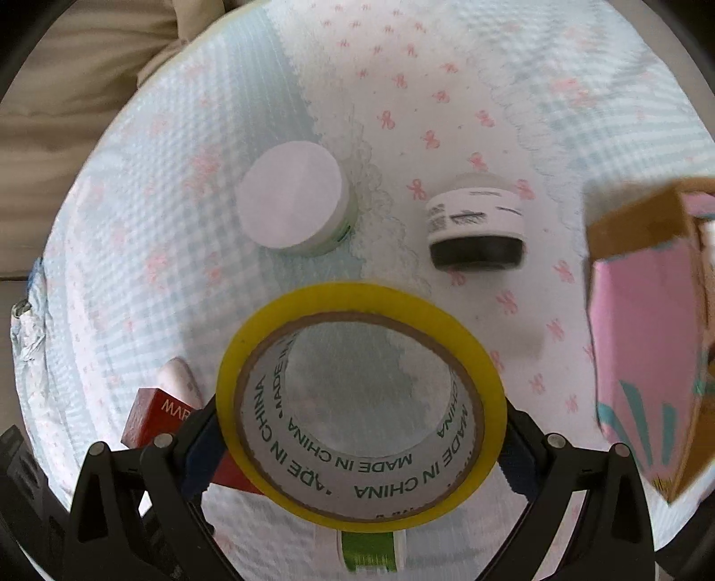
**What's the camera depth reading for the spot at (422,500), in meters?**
0.088 m

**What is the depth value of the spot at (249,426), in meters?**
0.092 m

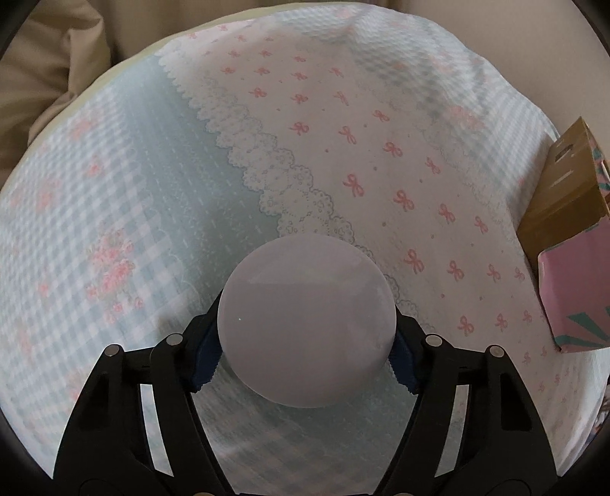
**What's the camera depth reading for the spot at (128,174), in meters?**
0.137 m

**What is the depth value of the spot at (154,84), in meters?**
0.175 m

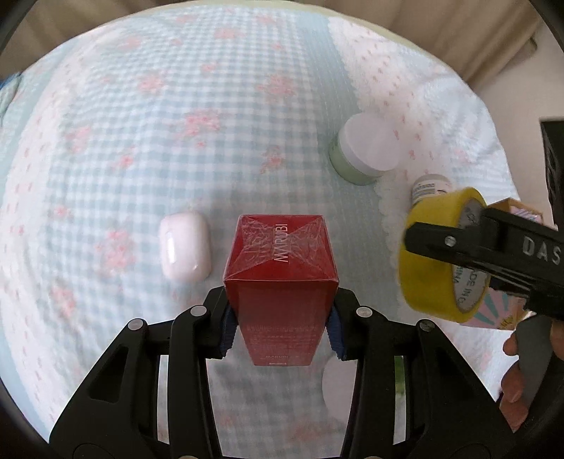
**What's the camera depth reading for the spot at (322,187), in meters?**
0.226 m

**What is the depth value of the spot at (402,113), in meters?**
0.289 m

